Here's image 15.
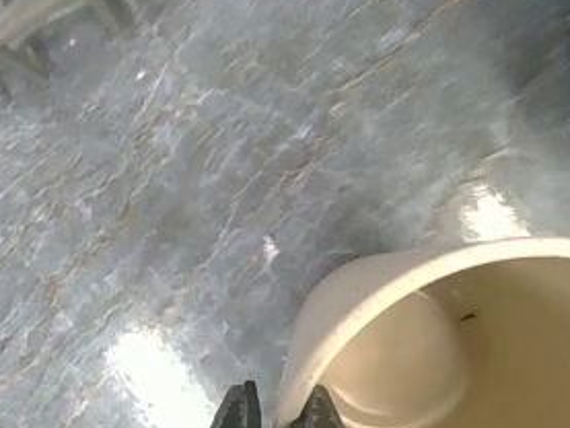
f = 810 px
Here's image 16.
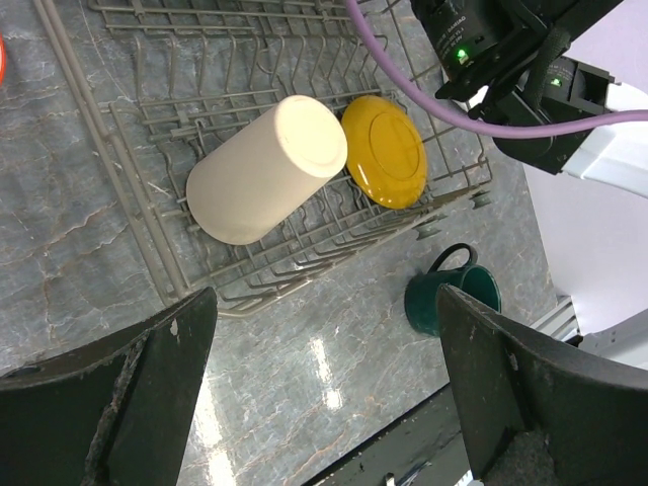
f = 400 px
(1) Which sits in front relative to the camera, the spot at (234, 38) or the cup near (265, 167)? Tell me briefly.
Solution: That's the cup near (265, 167).
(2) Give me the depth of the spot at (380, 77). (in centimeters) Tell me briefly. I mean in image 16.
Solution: 55.2 centimetres or so.
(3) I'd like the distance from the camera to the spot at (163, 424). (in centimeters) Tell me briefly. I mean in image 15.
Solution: Estimated at 26.8 centimetres.
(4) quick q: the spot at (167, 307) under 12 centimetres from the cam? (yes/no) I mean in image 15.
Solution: no
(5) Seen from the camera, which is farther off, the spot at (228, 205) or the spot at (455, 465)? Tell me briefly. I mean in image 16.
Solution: The spot at (455, 465) is the more distant one.
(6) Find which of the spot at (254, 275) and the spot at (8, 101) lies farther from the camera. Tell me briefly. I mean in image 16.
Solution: The spot at (254, 275), I'd say.
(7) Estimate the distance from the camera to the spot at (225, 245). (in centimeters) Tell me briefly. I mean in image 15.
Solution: I'd estimate 27.1 centimetres.
